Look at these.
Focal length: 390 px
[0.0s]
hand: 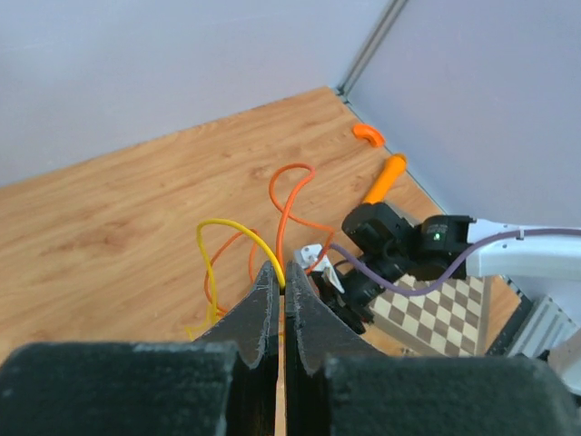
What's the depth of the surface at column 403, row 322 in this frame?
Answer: 70.8cm
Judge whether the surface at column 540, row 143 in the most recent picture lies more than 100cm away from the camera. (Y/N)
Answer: N
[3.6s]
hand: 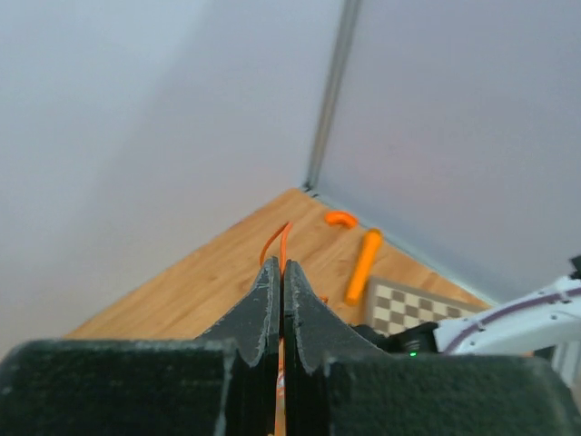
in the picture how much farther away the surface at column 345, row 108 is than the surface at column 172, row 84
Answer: 40.2cm
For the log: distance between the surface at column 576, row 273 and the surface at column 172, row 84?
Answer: 60.8cm
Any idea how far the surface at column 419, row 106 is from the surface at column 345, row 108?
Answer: 19.8cm
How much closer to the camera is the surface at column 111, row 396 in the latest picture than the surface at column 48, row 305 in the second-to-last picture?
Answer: 49.8cm
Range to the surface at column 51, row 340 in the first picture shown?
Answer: 50.9cm
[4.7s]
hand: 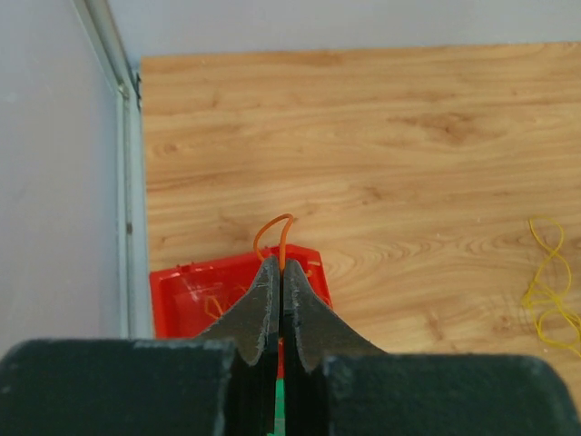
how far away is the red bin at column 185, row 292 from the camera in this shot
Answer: 38.7cm
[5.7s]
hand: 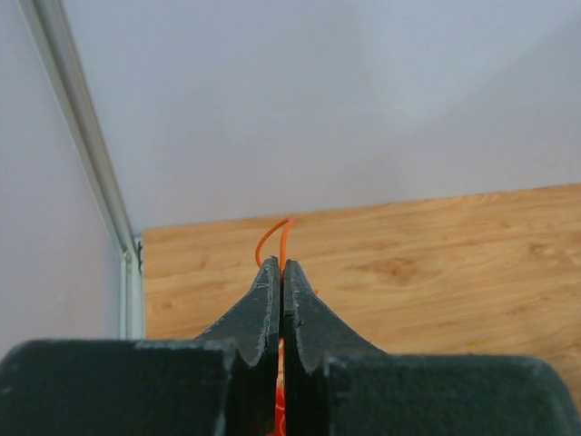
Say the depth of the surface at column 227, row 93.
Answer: 50.8cm
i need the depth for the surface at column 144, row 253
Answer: 65.6cm
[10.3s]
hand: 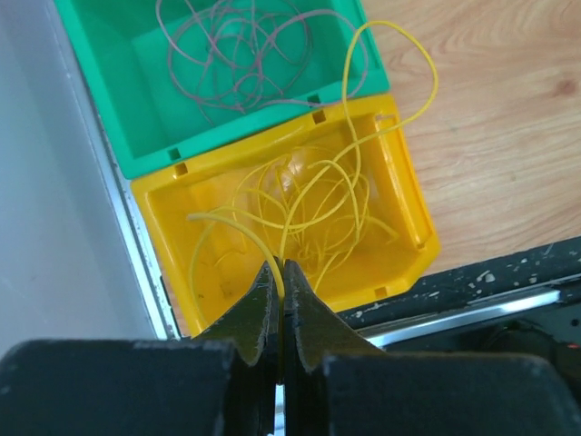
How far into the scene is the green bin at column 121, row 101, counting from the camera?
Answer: 24.9cm
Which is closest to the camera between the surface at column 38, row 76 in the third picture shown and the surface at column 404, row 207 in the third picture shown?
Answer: The surface at column 38, row 76 in the third picture shown
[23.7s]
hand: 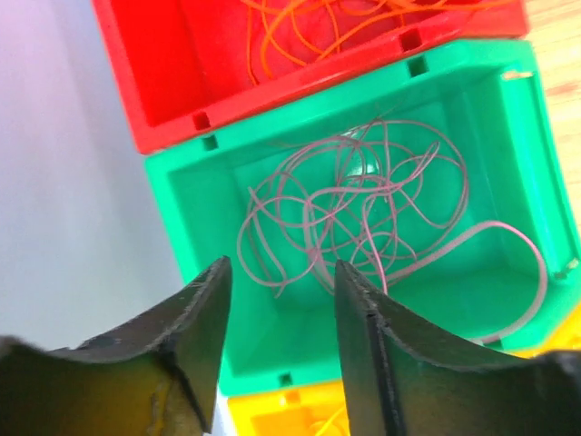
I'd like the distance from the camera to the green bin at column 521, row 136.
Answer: 17.4cm
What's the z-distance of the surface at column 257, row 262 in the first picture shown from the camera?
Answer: 68.8cm
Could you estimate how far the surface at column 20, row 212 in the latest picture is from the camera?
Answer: 19.3cm
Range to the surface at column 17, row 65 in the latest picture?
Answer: 20.8cm
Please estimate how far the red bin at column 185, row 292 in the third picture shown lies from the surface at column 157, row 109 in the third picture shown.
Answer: 26.9cm
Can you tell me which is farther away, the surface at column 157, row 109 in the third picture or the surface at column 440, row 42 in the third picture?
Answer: The surface at column 440, row 42 in the third picture
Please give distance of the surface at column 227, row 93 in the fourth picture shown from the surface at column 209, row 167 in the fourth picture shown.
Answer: 13.4cm
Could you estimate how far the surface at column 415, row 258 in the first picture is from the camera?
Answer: 52.9cm
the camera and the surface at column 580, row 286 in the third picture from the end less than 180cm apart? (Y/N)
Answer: Y
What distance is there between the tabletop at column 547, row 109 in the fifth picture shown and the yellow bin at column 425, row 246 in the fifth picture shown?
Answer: 15.0cm
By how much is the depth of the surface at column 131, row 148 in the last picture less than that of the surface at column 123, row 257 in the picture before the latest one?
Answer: 7.8cm
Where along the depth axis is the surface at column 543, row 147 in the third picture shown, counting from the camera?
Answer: 58.1cm
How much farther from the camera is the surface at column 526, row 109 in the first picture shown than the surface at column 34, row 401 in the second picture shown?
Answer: 78.2cm
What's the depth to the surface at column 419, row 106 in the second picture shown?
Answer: 89.5cm
